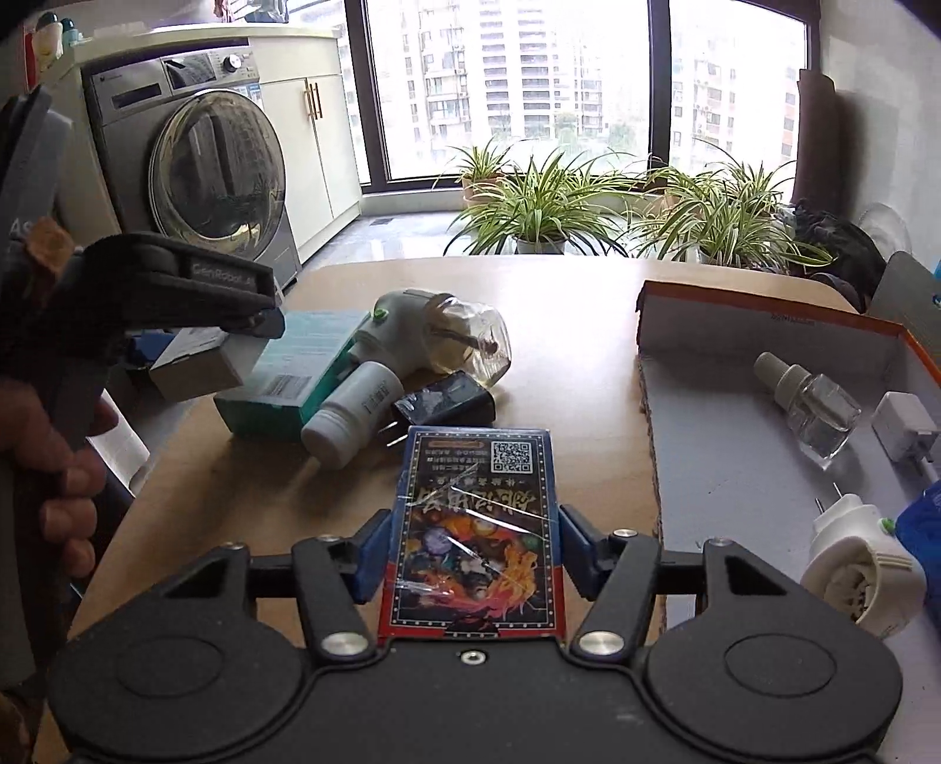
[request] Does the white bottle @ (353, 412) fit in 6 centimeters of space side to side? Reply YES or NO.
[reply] YES.
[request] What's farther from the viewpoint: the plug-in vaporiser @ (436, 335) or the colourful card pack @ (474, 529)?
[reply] The plug-in vaporiser.
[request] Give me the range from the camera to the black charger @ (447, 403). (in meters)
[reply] About 0.223 meters.
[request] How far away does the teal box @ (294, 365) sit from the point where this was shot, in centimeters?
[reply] About 24.5 centimeters.
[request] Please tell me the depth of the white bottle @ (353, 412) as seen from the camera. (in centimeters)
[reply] About 21.6 centimeters.
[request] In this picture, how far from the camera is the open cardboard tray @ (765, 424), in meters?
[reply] About 0.214 meters.
